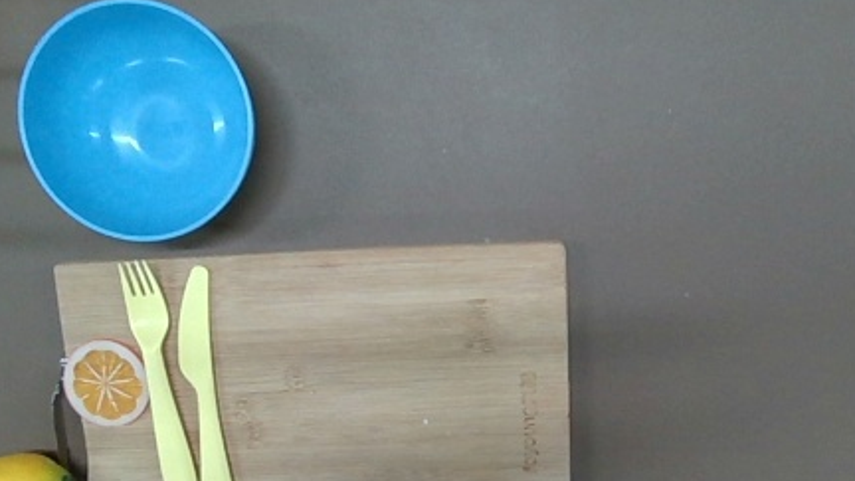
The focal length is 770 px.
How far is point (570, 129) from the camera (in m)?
0.488
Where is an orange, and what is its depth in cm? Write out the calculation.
Pixel: (103, 375)
Edges: (105, 341), (105, 424)
Size in the image = 424 − 341 = 83 px
Physical size ≈ 5.5 cm
Distance from the camera = focal length × physical size / size in the image = 770 × 5.5 / 83 = 51.0 cm
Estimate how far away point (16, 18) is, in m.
0.476
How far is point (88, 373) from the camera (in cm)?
49.8
